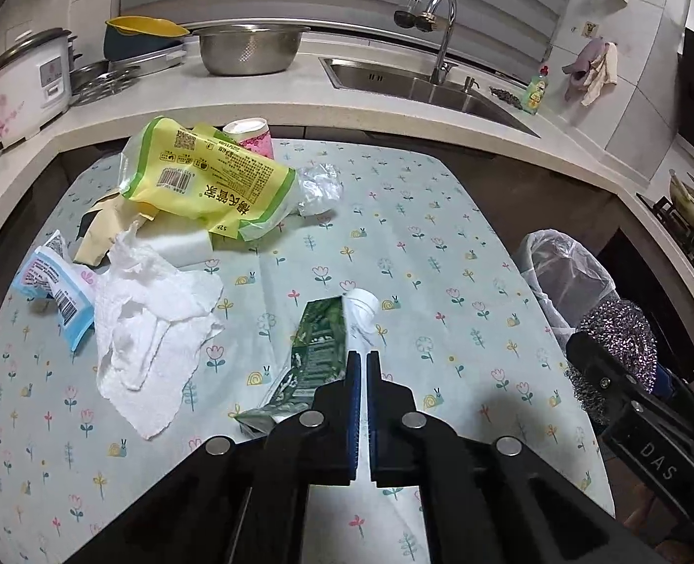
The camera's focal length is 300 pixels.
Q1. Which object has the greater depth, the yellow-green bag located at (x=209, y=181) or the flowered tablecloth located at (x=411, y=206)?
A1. The flowered tablecloth is further.

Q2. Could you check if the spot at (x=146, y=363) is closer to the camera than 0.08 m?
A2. No.

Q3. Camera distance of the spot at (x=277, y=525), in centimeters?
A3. 4.2 cm, roughly.

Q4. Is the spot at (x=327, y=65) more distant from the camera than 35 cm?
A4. Yes.

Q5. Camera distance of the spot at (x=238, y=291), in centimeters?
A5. It's about 26.4 cm away.

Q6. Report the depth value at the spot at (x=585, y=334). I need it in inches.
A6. 4.9 in.

